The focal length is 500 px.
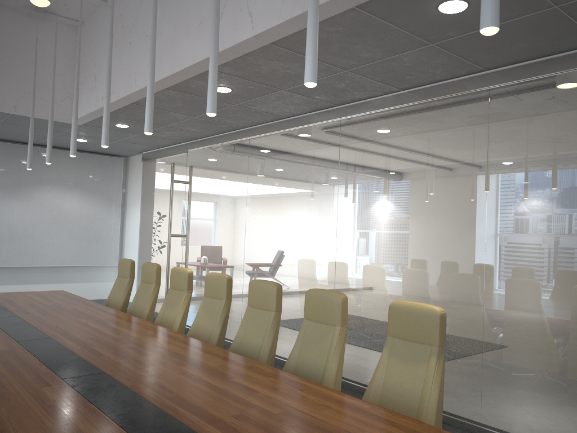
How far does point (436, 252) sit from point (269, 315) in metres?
1.95

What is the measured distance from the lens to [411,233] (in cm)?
548

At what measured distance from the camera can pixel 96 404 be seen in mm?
2643

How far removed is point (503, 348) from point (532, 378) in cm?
34

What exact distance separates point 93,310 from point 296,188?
3054 millimetres

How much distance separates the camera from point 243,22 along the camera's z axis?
14.2 ft

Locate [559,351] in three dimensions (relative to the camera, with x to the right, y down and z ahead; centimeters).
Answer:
(231, 115, 426)

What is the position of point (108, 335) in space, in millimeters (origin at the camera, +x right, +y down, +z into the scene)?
(-1564, 1036, 4342)

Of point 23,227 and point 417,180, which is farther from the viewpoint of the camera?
point 23,227

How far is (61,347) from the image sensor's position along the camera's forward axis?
12.7ft

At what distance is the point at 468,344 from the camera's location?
4896mm

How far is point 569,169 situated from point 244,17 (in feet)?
10.1

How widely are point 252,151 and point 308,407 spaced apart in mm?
5552

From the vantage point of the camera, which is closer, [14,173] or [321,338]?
[321,338]

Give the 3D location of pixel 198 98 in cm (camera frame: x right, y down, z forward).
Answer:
(-113, -149, 629)

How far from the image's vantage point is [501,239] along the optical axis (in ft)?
15.4

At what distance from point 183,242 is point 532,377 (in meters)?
6.50

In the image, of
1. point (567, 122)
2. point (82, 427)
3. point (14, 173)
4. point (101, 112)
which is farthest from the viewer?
point (14, 173)

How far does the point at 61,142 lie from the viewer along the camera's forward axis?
10076 mm

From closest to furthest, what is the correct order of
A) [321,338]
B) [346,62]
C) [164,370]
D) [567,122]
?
[164,370] < [321,338] < [567,122] < [346,62]

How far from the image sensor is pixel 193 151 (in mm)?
9274

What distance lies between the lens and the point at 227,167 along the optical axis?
27.4 feet

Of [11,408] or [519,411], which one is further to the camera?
[519,411]
